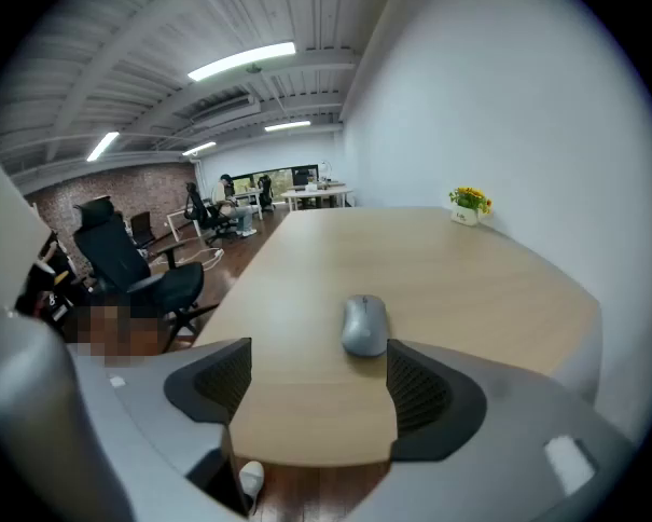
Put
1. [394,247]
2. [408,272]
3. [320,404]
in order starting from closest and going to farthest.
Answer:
1. [320,404]
2. [408,272]
3. [394,247]

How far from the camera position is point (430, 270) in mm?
326

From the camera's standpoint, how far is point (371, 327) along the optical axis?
17.7 centimetres

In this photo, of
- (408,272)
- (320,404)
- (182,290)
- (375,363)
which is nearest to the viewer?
(320,404)

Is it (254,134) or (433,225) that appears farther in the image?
(254,134)

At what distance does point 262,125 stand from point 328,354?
6934 millimetres

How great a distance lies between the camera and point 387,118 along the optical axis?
4.977ft

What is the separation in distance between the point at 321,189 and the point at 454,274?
230.3 cm

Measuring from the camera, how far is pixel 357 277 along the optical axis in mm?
323

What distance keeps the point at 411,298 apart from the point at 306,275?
0.207 metres

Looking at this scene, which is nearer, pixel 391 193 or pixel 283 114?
pixel 391 193

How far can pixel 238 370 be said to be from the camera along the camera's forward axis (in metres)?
0.070

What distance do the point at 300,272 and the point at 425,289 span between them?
0.836 feet

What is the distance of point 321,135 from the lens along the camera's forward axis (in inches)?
208.45

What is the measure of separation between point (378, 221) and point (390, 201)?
56.72 inches

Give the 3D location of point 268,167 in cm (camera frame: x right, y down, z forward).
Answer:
(-213.7, -353.1, 547.7)

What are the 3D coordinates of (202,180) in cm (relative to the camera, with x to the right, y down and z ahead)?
(-485.3, -319.1, 509.6)

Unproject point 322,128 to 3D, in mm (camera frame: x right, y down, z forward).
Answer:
(-92, -4718, 4905)

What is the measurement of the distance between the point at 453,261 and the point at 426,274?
0.381 feet

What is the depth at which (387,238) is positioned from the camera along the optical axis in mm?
498

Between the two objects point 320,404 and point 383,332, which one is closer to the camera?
point 320,404

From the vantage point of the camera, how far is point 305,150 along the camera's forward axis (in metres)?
5.450

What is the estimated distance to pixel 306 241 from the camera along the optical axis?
516 millimetres
